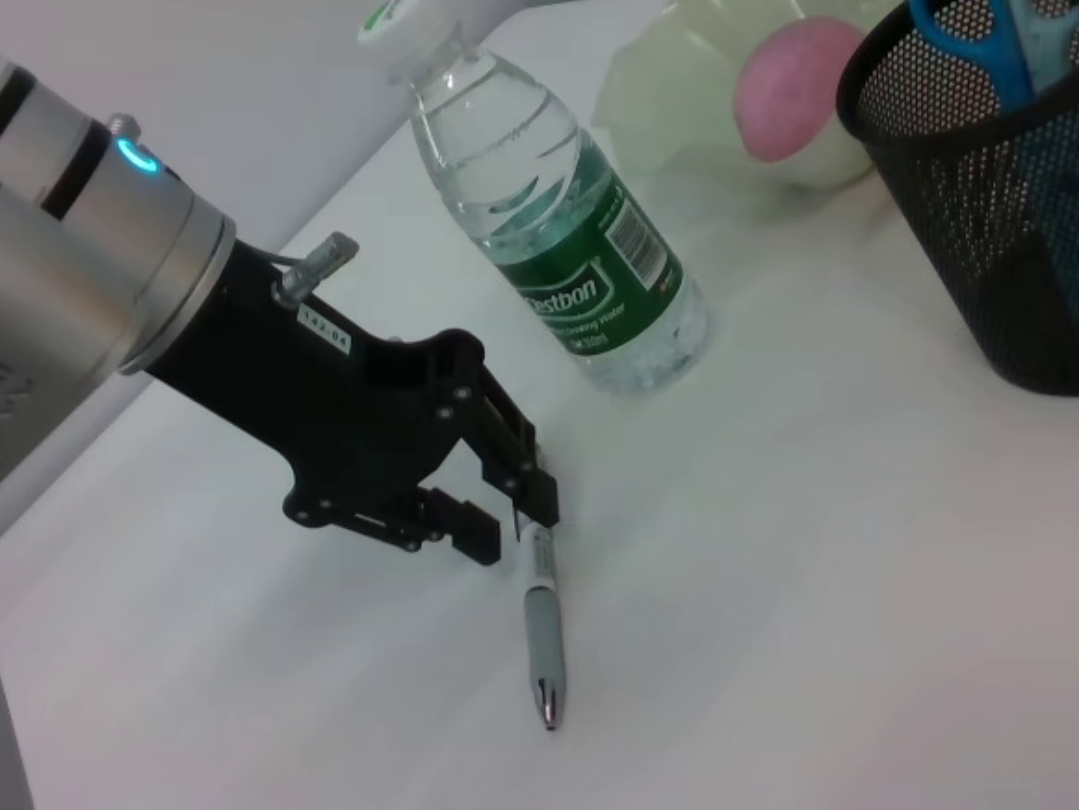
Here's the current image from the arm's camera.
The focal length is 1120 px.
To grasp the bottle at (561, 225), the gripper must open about 2.3 inches.
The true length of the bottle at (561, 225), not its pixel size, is 7.1 inches.
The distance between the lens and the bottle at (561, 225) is 16.1 inches.
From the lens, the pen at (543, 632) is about 15.3 inches away.
